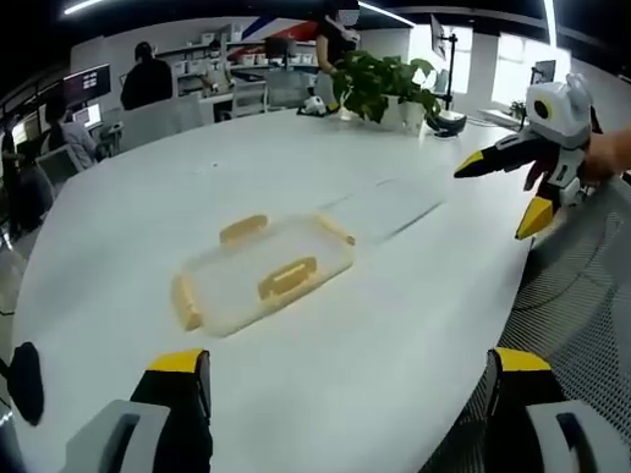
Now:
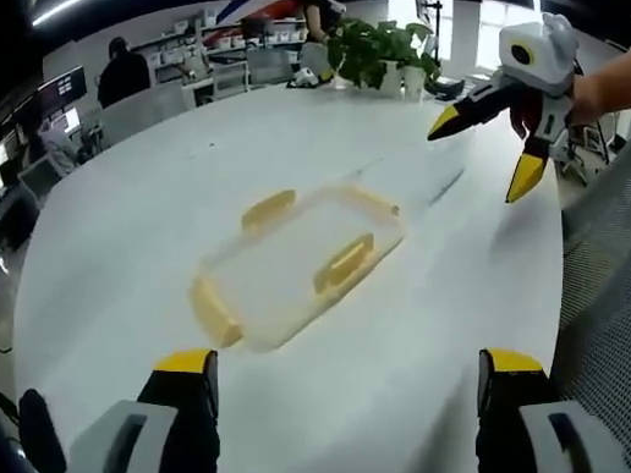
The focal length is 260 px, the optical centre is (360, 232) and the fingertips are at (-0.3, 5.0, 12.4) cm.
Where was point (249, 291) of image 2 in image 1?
[215, 291]
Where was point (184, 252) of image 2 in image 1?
[172, 254]
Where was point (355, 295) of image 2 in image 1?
[297, 306]
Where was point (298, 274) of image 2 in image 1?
[255, 283]
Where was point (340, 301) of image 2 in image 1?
[283, 309]
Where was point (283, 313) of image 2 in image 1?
[235, 311]
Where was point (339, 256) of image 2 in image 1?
[281, 271]
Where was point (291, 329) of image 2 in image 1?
[239, 324]
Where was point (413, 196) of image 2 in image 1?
[376, 229]
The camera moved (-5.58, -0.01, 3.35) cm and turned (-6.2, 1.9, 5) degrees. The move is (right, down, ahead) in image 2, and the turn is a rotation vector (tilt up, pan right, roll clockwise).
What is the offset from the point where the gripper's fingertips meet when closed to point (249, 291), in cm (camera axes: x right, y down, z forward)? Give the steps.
Match in image 1: (215, 291)
Lens distortion: too large to triangulate
Depth ~ 18.6 cm
Right of the camera ~ -8.6 cm
Down from the camera ~ 4.6 cm
Offset = (right, down, depth) - fingertips = (-8.6, 4.6, 18.6) - (-0.3, 5.0, 12.4) = (-8.3, -0.4, 6.2) cm
Between the fingers? no
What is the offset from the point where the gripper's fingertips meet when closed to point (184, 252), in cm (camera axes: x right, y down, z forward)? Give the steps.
Match in image 1: (172, 254)
Lens distortion: too large to triangulate
Depth ~ 21.6 cm
Right of the camera ~ -17.6 cm
Down from the camera ~ 2.0 cm
Offset = (right, down, depth) - fingertips = (-17.6, 2.0, 21.6) - (-0.3, 5.0, 12.4) = (-17.3, -3.0, 9.2) cm
Between the fingers? no
